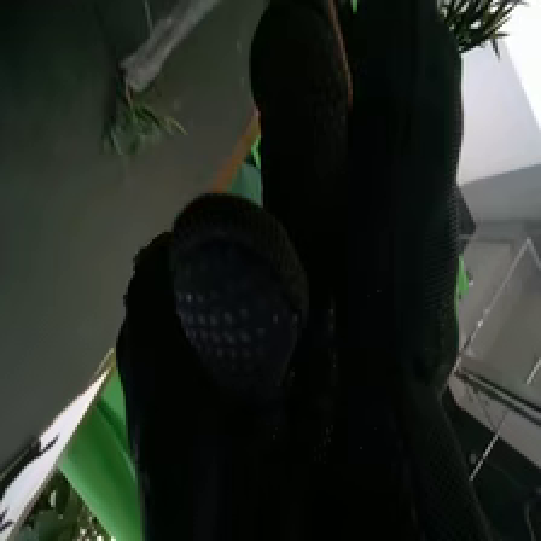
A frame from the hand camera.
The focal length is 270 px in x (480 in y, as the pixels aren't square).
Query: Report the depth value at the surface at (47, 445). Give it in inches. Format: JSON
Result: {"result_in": 10.9}
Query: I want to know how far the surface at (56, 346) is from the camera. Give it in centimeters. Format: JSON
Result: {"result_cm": 18.7}
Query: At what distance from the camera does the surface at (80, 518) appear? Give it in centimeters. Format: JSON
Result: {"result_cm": 218.7}
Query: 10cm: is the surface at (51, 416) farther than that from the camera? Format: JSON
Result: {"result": true}
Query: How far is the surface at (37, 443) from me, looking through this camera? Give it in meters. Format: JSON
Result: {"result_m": 0.243}
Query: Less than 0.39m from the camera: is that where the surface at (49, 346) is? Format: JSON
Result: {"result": true}
